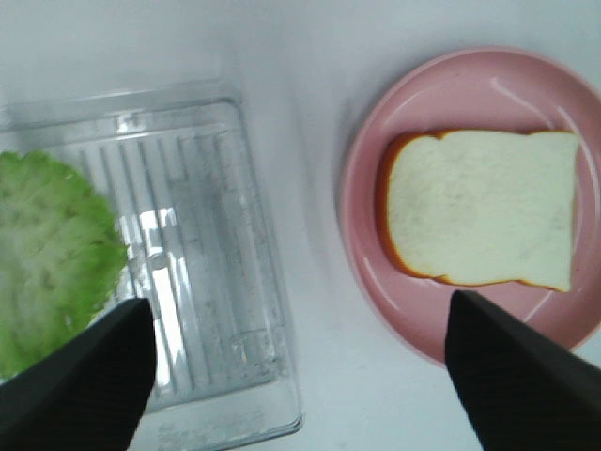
[request] Which way should you move, and how far in each direction, so you point directly at the plate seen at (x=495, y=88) in m? Reply in plain English.
[reply] Lining the jaws up with the plate requires a translation of 0.134m right and 0.034m up.
[request] How far must the jaws travel forward to reach the level of the plate in m? Reply in plain English.
[reply] For the fingertips to be even with the plate, the arm must advance 0.216m.
